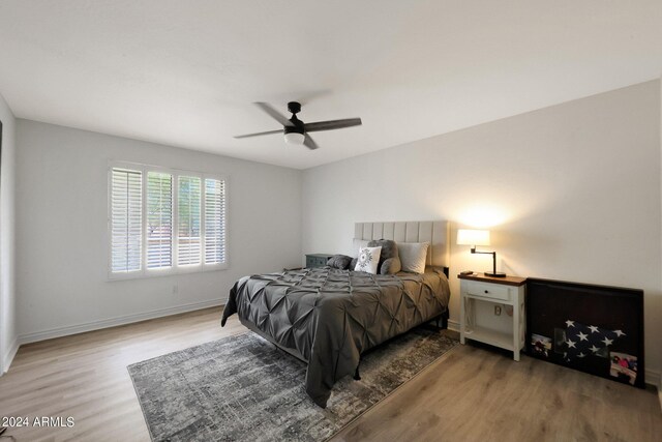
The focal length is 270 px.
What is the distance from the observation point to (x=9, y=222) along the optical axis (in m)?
2.96

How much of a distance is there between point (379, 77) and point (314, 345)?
2258mm

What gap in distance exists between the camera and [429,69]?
7.37ft

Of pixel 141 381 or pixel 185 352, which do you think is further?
pixel 185 352

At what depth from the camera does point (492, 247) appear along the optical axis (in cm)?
336

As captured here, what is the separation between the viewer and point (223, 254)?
16.1 feet

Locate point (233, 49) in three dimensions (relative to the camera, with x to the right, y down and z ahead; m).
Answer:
(-0.71, -1.24, 1.99)

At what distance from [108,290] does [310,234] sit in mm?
3466

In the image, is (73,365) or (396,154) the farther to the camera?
(396,154)

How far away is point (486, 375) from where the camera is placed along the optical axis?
2523 millimetres

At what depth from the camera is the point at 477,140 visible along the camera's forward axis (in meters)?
3.50

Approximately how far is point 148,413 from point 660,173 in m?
4.58

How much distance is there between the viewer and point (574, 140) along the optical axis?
2.80 meters

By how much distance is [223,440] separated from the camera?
1747 mm

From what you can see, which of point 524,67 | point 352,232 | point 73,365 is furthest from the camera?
point 352,232

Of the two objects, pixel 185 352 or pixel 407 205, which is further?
pixel 407 205

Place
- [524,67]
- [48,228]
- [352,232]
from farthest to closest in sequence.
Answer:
[352,232] > [48,228] > [524,67]

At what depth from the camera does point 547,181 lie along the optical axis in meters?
2.96

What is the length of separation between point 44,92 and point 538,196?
510 centimetres

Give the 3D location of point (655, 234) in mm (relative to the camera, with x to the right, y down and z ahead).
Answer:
(2834, 118, 2398)

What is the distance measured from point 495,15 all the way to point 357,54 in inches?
34.9

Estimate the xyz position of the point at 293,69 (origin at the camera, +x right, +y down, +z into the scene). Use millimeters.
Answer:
(-307, -1230, 2234)

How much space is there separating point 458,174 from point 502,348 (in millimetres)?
2122
